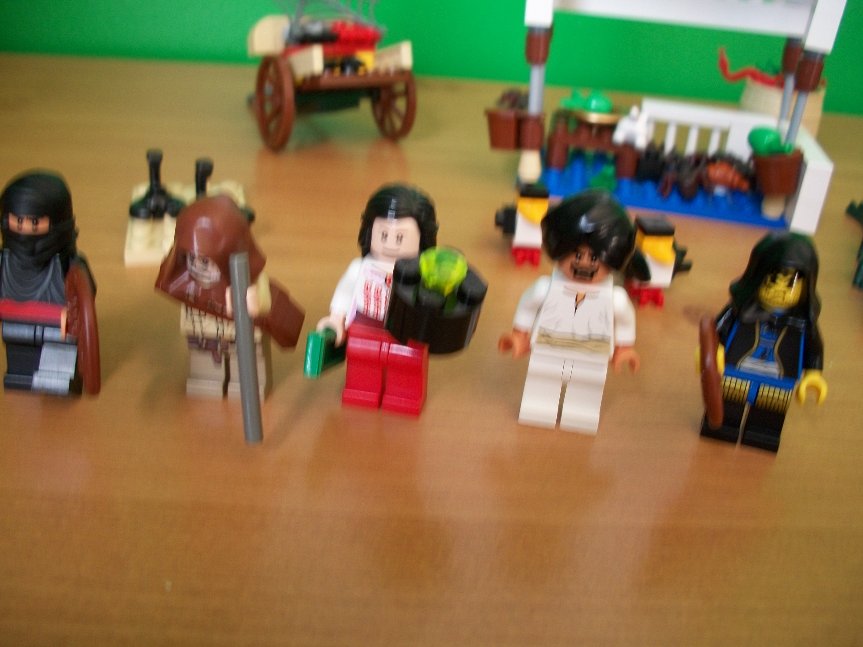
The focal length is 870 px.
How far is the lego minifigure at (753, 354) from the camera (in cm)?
16.9
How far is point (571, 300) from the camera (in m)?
0.16
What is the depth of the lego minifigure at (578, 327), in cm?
16.8
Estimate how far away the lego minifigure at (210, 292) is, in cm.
16.5
